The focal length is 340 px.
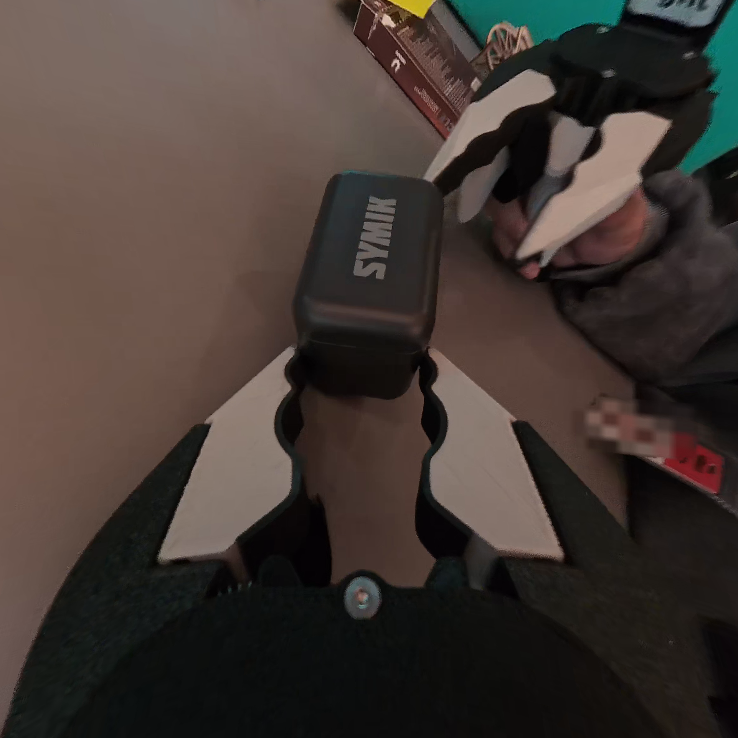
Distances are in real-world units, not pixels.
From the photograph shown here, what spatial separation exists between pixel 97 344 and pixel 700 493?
384 millimetres

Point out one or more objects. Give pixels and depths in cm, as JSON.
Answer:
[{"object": "black box", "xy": [367, 265], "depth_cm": 11.1}, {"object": "tabletop", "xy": [117, 196], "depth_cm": 13.4}]

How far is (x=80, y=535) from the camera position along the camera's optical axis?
0.323ft

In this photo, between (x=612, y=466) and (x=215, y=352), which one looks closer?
(x=215, y=352)

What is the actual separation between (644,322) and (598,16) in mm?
312

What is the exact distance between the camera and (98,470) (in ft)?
0.35

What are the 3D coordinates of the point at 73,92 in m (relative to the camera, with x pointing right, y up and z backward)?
(-0.118, 0.110, -0.137)

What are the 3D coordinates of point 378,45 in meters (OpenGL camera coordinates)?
(0.006, 0.247, -0.266)

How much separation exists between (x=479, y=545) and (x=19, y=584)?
12.2 centimetres

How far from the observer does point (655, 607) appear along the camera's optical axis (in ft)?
0.17

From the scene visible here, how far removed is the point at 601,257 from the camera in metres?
0.24

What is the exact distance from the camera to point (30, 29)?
13.6cm

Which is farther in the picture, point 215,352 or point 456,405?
point 215,352

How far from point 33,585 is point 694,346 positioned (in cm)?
45.2

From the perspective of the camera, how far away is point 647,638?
0.05m

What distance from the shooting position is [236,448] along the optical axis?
82 mm

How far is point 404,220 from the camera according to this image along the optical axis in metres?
0.12

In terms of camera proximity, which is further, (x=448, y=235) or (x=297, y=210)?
(x=448, y=235)
